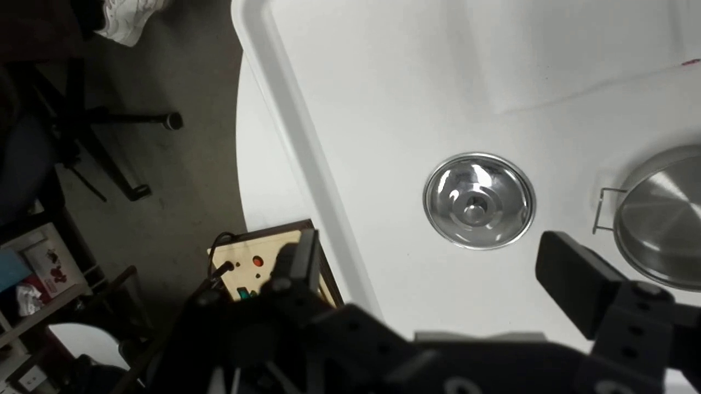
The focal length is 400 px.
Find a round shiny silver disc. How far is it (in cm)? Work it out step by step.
Pixel: (478, 190)
Opposite edges: (423, 201), (535, 201)
Apparent span = 535 - 423 = 112 px
Real span ≈ 9.2 cm
Distance from the camera = focal length * real span / apparent span = 400 * 9.2 / 112 = 32.9 cm
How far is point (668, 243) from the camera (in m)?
0.287
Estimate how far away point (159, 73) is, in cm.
135.6
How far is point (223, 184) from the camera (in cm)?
145.1
